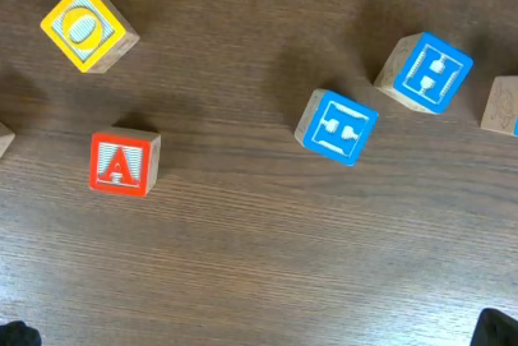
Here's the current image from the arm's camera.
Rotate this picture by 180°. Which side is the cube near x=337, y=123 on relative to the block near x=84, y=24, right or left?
left
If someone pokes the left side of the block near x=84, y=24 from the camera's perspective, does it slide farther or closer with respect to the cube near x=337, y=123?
closer
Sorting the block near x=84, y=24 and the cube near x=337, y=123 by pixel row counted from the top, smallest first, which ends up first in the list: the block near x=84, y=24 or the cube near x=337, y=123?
the block
